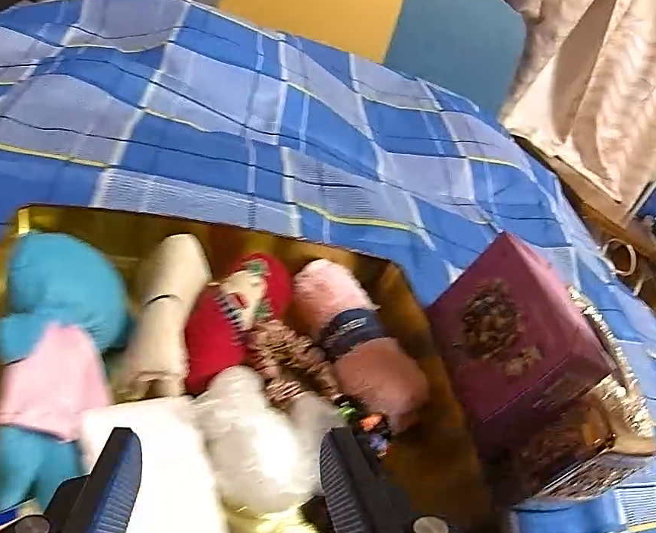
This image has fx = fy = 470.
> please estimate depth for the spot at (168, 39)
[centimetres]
approximately 58.2 centimetres
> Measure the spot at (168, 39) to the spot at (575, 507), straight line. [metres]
approximately 0.729 metres
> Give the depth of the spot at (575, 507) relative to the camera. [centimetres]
approximately 32.5 centimetres
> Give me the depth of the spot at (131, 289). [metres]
approximately 0.276 metres
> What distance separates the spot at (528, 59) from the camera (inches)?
approximately 45.7 inches
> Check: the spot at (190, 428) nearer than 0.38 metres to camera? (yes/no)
yes
